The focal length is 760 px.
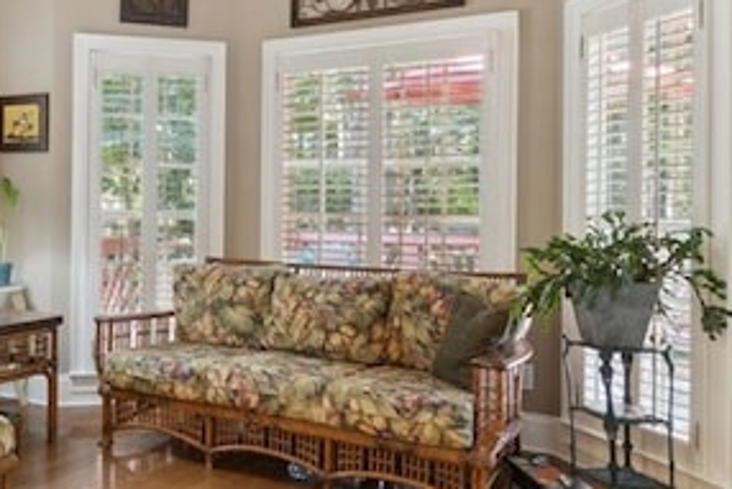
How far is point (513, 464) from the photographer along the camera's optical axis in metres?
3.48

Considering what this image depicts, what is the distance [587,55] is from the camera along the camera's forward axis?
4036mm

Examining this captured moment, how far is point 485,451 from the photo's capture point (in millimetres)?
3191

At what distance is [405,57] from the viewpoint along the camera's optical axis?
4.49 meters

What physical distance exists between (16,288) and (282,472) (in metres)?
1.95

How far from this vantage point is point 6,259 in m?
4.59

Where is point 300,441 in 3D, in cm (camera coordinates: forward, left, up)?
(351, 32, -90)

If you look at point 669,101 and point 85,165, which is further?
point 85,165

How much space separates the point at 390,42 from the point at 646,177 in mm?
1611

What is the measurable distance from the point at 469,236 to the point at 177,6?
2328mm

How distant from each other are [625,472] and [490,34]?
90.2 inches

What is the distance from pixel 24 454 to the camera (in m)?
3.63

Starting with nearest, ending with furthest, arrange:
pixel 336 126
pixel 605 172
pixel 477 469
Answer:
1. pixel 477 469
2. pixel 605 172
3. pixel 336 126

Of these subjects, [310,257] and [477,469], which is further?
[310,257]

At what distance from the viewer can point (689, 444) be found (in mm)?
3520

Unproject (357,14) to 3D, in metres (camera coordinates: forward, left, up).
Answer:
(4.59, 0.08, 1.37)

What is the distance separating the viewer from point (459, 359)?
11.5 ft

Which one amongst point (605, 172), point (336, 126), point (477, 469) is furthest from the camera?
point (336, 126)

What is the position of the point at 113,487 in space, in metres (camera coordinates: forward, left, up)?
(3.29, 1.13, -1.09)

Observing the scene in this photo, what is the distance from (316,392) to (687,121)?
194 cm

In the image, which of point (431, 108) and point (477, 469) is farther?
point (431, 108)

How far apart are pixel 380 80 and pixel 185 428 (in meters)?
2.26

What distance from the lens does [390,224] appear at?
4534mm
